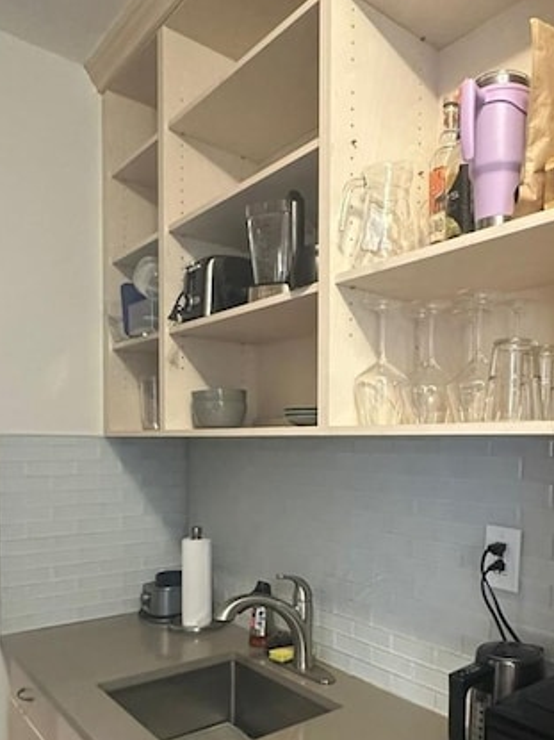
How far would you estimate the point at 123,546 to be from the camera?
2219mm

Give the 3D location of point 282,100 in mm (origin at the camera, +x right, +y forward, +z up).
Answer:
(34, 1576, 611)

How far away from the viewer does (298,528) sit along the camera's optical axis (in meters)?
1.75

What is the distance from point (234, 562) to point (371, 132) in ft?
4.61

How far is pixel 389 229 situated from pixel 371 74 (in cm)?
31

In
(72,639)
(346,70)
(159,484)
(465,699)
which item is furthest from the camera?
(159,484)

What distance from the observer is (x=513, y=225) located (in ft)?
2.67

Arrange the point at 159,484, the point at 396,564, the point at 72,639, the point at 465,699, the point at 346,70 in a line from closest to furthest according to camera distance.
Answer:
1. the point at 465,699
2. the point at 346,70
3. the point at 396,564
4. the point at 72,639
5. the point at 159,484

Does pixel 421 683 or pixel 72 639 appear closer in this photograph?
pixel 421 683

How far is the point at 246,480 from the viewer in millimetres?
2025

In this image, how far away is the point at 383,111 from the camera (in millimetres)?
1207

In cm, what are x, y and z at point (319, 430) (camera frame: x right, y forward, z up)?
(8, 109, -12)

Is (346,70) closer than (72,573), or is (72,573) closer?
(346,70)

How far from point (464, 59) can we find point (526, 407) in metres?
0.73

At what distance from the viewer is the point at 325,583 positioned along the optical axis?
5.27 feet

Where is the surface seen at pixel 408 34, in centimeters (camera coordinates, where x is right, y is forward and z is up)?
(27, 127, 63)

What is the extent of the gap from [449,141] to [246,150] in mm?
896

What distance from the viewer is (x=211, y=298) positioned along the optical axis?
5.11 feet

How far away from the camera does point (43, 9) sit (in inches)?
80.0

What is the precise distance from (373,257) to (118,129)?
1438mm

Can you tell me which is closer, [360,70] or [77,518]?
[360,70]

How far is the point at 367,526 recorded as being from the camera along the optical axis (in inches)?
58.5

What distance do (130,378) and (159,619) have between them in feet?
2.70
